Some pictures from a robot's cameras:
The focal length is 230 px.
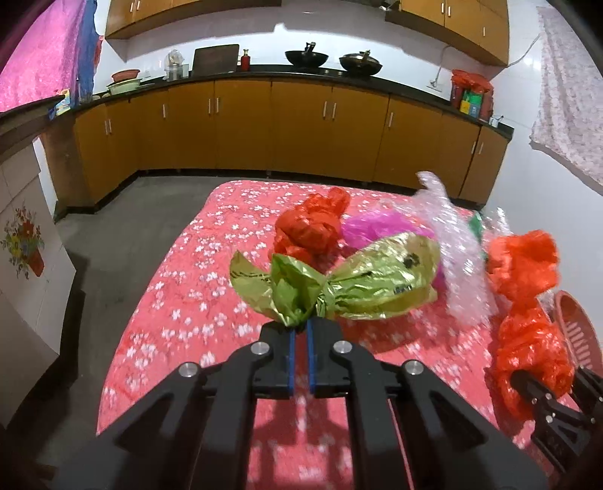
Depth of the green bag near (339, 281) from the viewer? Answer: 5.4 inches
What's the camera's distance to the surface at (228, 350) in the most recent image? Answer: 6.6 inches
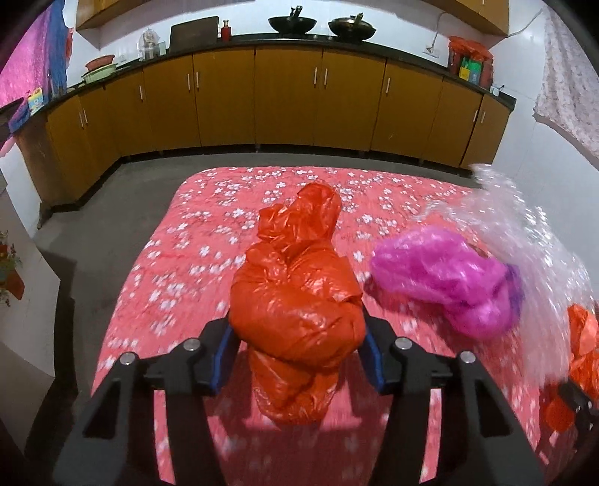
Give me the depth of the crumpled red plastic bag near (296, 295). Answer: 3.3 inches
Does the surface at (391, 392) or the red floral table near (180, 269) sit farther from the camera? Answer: The red floral table near (180, 269)
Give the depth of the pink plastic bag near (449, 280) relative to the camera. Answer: 4.7 inches
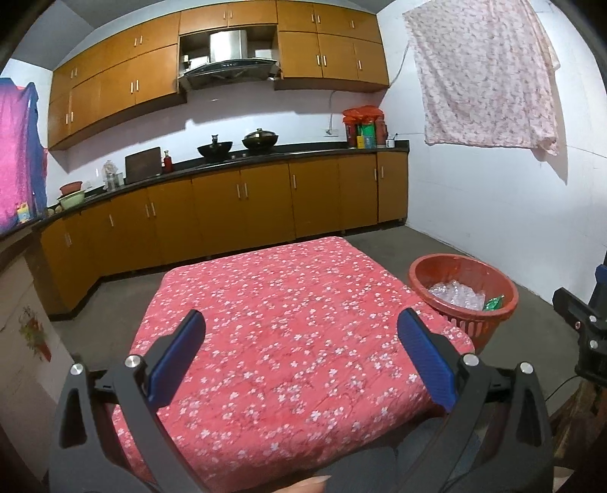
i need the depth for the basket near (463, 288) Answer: 18.1 inches
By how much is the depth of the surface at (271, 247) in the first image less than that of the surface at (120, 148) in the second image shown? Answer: 38.4 inches
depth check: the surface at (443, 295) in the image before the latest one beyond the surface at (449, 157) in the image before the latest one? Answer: No
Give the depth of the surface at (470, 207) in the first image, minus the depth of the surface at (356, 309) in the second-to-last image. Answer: 61.9 inches
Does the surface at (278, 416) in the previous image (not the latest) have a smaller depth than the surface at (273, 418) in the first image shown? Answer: Yes
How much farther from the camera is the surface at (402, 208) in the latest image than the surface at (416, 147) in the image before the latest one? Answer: 31.1 inches
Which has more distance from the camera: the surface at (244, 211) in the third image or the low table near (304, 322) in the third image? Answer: The surface at (244, 211) in the third image
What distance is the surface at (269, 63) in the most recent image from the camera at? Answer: 57.5 inches
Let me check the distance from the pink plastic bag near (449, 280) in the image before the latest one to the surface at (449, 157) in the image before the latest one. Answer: 70.5 inches
